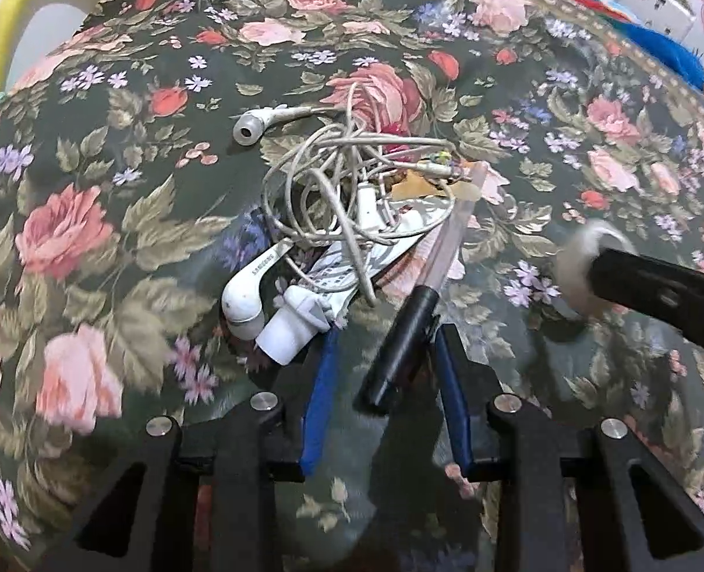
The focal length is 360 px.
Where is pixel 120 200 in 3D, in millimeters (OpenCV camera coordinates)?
(-91, -30, 115)

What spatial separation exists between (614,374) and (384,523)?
0.119 m

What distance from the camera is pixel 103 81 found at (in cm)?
13.2

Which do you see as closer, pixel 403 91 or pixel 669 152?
pixel 403 91

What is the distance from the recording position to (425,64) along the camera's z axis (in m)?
0.177

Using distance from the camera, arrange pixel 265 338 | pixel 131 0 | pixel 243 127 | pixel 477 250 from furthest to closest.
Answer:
1. pixel 131 0
2. pixel 477 250
3. pixel 243 127
4. pixel 265 338

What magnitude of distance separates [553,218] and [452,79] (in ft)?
0.353

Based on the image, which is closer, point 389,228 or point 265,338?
point 265,338

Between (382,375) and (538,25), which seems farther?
(538,25)

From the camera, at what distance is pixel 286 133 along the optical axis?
0.131 m

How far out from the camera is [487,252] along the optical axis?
14.8 centimetres

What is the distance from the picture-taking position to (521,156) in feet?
0.586

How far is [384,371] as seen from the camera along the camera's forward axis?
114mm

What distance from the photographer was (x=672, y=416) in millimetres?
117

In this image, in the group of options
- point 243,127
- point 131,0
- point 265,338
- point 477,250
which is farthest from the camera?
point 131,0

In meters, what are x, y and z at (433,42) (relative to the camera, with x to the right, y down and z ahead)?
(0.057, -0.178, 0.214)

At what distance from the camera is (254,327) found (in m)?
0.104

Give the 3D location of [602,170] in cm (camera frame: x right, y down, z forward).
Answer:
(16.7, -7.4, 18.7)

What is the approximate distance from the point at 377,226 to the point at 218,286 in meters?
0.061

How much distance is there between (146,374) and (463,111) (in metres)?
0.208

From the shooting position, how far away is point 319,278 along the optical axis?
0.382ft

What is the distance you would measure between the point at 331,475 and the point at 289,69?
0.196 meters

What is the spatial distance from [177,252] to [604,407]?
0.175 metres
